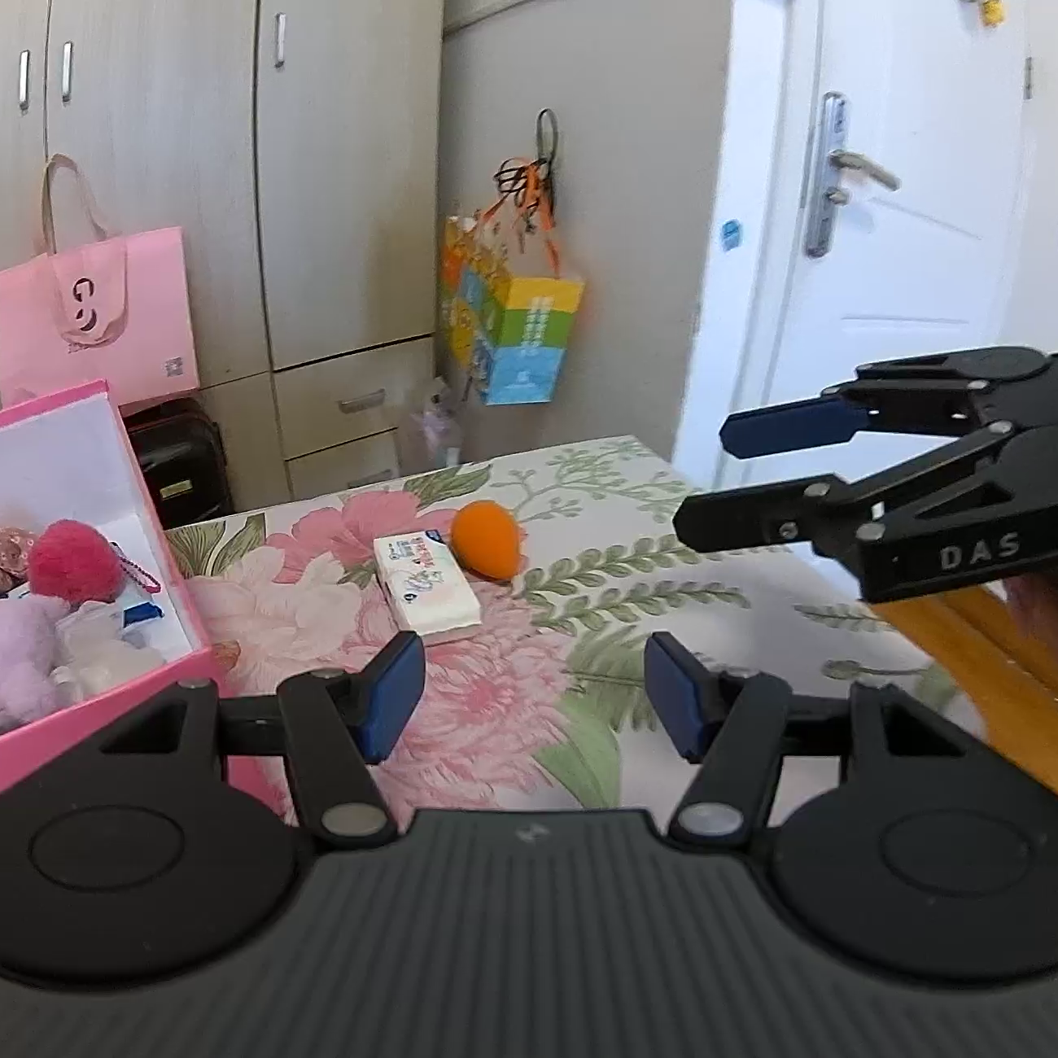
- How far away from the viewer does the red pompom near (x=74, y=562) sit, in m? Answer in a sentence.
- In this image, the depth of the red pompom near (x=74, y=562) is roughly 0.267 metres.
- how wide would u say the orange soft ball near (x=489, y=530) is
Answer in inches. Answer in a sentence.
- From the image, the width of the orange soft ball near (x=489, y=530) is estimated at 1.8 inches.
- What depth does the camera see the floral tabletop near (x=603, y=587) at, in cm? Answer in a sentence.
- Relative to the camera, the floral tabletop near (x=603, y=587) sits at a depth of 37.0 centimetres.
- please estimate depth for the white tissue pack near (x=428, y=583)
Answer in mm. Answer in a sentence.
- Along the camera's viewing axis, the white tissue pack near (x=428, y=583) is 333 millimetres out.
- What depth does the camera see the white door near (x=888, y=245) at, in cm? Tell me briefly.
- The depth of the white door near (x=888, y=245) is 75.2 centimetres.
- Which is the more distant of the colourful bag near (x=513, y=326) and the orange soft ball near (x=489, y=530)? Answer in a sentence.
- Comparing the colourful bag near (x=513, y=326) with the orange soft ball near (x=489, y=530), the object at greater depth is the colourful bag.
